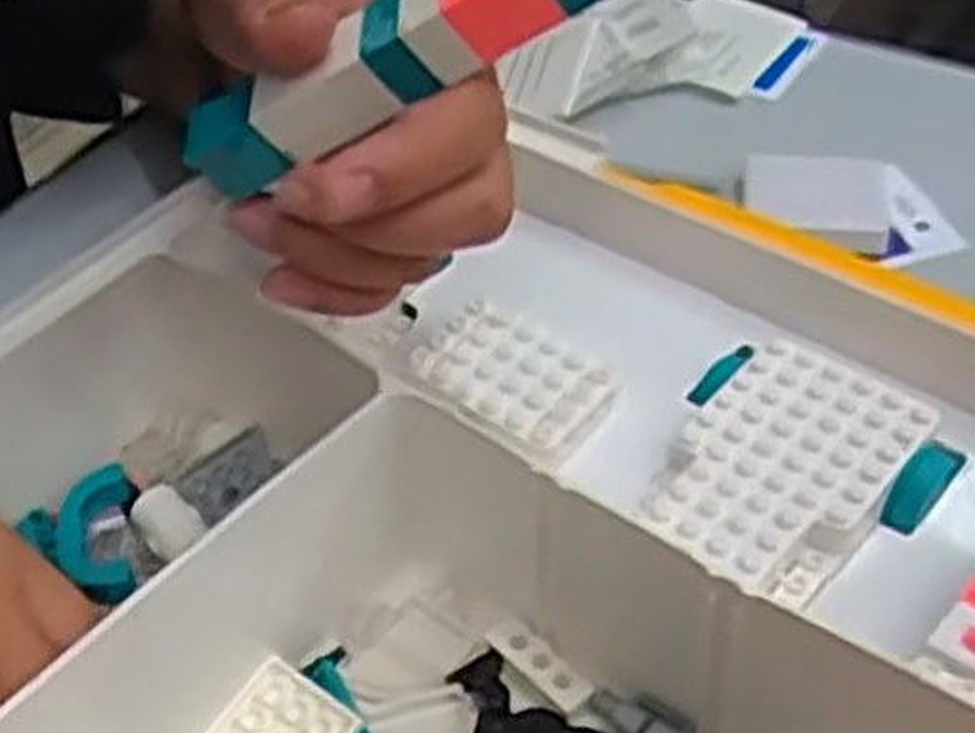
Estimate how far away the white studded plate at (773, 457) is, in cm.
35.3
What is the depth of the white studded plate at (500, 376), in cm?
37.4
